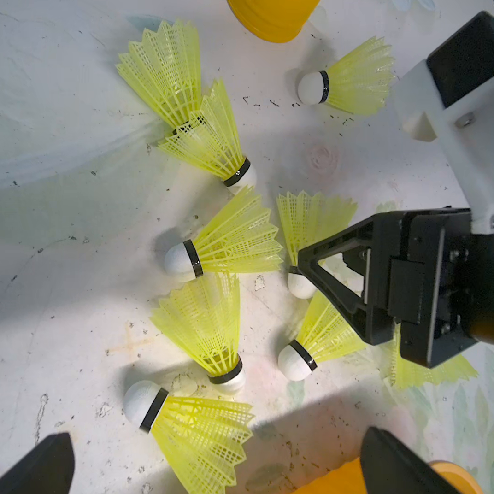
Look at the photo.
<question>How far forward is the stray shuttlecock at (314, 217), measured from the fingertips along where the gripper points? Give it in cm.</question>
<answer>16.5 centimetres in the pointing direction.</answer>
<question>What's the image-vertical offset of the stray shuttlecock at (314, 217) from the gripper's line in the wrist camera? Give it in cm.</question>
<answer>Go 0.6 centimetres up.</answer>
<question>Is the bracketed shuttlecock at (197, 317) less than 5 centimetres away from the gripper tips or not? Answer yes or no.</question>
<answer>no</answer>
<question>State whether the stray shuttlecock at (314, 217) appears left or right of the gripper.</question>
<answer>I'm going with right.</answer>
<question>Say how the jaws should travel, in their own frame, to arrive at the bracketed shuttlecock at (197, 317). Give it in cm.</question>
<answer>Go 1.3 centimetres left, 2.8 centimetres down and 9.2 centimetres forward.</answer>
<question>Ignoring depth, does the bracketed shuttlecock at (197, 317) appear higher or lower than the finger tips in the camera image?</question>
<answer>In the camera image, the bracketed shuttlecock at (197, 317) appears higher than the finger tips.</answer>
